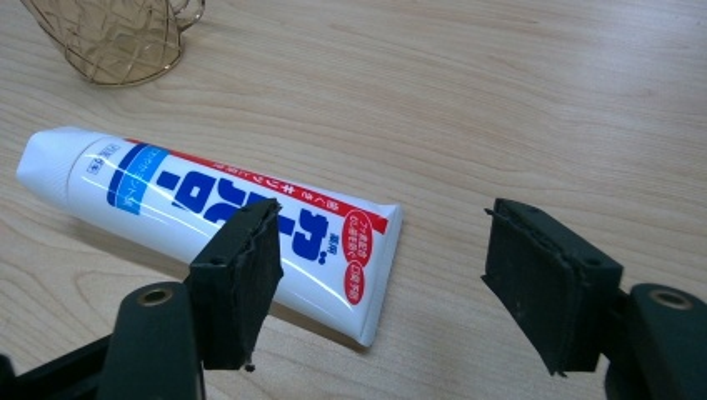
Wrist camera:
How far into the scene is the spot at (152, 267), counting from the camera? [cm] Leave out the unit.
15.5

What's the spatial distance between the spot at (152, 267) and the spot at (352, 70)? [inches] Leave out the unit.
6.4

